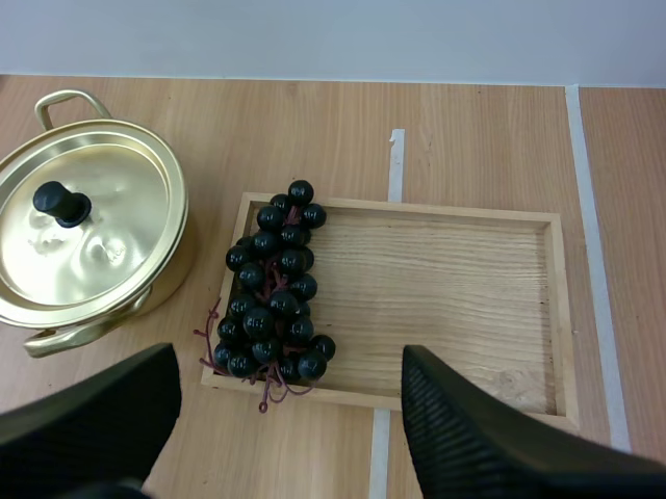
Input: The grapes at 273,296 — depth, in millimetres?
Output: 277 mm
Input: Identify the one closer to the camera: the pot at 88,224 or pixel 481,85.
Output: The pot at 88,224
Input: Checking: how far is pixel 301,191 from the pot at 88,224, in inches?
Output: 6.1 in
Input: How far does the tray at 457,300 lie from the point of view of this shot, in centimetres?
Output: 31.5 cm
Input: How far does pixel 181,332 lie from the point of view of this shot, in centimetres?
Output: 33.2 cm
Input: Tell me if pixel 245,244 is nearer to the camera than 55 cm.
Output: Yep
